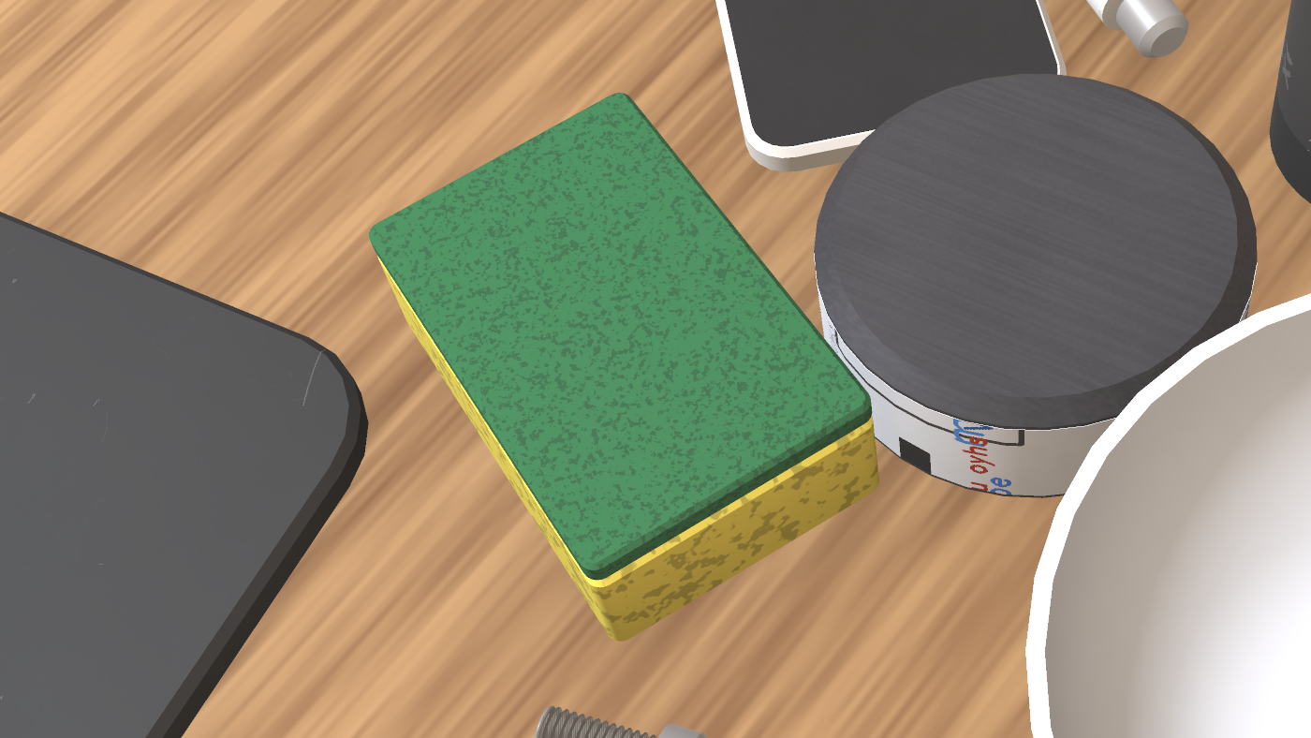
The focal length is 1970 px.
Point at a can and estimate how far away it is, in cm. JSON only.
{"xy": [1025, 271], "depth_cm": 37.6}
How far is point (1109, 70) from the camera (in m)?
0.444
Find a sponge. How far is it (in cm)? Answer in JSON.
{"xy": [629, 362], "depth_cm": 38.0}
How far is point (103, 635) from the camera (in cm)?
39.2
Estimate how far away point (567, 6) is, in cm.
47.9
